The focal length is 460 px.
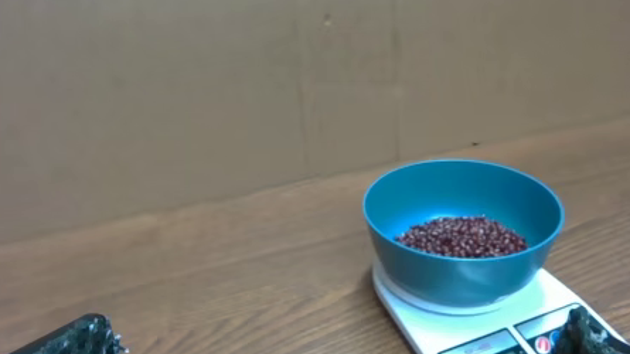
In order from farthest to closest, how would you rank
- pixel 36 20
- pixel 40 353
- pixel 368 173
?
1. pixel 368 173
2. pixel 36 20
3. pixel 40 353

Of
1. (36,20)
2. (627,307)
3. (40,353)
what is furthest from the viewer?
(36,20)

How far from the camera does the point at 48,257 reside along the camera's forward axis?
57.3cm

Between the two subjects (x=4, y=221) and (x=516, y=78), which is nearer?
(x=4, y=221)

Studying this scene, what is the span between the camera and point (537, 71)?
2.400 feet

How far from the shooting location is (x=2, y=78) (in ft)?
1.783

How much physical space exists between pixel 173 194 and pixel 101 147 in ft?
0.362

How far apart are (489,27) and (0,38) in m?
0.636

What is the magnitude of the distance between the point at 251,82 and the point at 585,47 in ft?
1.822

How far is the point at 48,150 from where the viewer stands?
0.587 meters

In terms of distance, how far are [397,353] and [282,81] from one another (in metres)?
0.389

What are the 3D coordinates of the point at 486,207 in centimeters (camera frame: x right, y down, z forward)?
(17.5, 3.1, 45.8)

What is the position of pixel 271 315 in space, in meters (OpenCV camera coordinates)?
(-0.041, 0.132, 0.442)

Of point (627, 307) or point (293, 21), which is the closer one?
point (627, 307)

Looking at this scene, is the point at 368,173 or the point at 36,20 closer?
the point at 36,20

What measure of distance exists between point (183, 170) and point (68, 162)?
13.9 centimetres

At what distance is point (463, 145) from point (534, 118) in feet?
0.458

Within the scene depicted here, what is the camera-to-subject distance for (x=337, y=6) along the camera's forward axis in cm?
61.0

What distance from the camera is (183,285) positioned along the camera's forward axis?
49.7cm

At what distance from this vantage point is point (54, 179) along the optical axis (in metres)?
0.601

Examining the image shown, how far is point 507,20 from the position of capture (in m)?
0.683

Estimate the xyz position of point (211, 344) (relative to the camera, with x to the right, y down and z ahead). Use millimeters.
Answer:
(-92, 151, 417)

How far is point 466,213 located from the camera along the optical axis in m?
0.468
